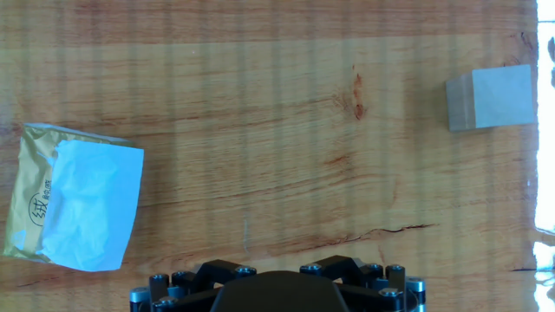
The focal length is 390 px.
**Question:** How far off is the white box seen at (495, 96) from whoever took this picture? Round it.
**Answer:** Around 39cm.

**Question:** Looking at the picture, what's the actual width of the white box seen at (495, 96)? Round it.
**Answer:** Around 6cm.

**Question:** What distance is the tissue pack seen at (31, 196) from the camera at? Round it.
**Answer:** Around 38cm.

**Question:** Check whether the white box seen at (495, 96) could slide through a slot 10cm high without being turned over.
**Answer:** Yes.

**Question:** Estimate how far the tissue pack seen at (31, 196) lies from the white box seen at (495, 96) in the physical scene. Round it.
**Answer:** Around 47cm.

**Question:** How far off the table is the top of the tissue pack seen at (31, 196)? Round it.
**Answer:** Around 7cm.

